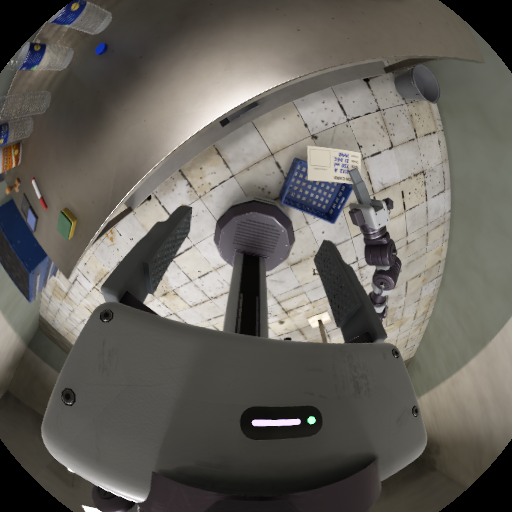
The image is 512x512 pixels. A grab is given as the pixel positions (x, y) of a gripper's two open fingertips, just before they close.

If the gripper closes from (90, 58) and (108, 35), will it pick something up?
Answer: No

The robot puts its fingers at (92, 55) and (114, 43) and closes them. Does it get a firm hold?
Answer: Yes

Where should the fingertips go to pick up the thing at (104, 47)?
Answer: [[96, 58], [109, 39]]

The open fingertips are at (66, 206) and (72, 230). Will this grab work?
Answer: No

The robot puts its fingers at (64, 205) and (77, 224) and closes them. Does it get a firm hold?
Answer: Yes

